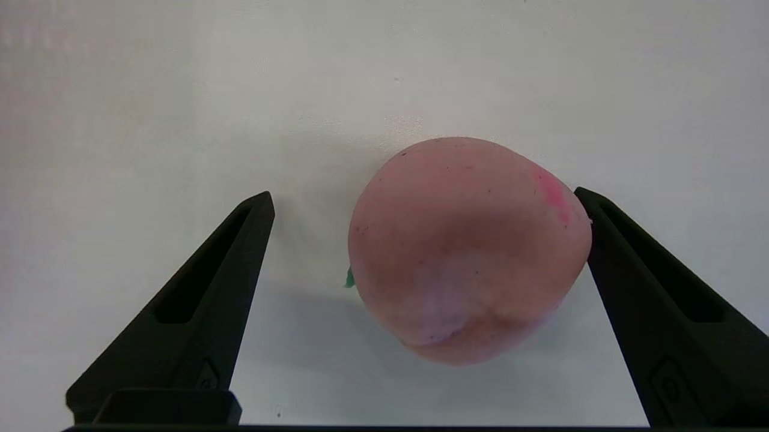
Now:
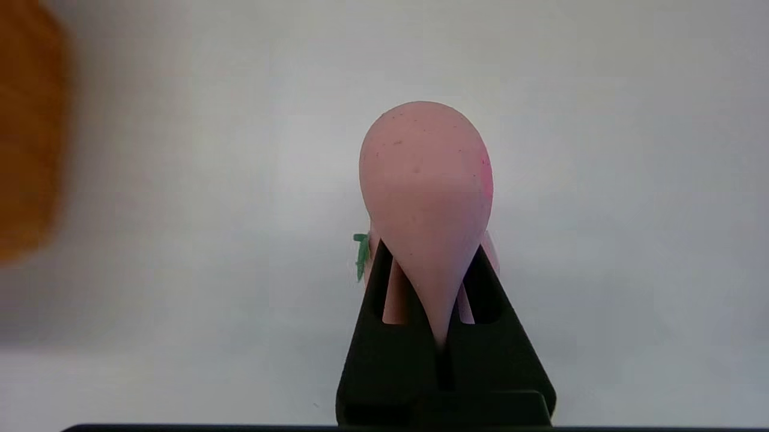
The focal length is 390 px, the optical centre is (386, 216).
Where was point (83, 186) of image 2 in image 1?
out of view
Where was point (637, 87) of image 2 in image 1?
out of view
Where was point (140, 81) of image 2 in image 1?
out of view
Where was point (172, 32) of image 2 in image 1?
out of view
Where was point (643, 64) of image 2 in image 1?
out of view
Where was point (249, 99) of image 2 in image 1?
out of view
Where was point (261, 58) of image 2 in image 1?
out of view
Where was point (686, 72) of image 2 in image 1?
out of view
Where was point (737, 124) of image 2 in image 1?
out of view
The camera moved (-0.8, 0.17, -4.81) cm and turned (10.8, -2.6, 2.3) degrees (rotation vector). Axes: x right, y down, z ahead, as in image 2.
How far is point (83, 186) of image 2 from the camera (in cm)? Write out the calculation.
Match in image 1: out of view, so can't triangulate
Estimated depth ≈ 24.7 cm
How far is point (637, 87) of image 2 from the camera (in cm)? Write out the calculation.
Match in image 1: out of view, so can't triangulate
Estimated depth ≈ 24.3 cm
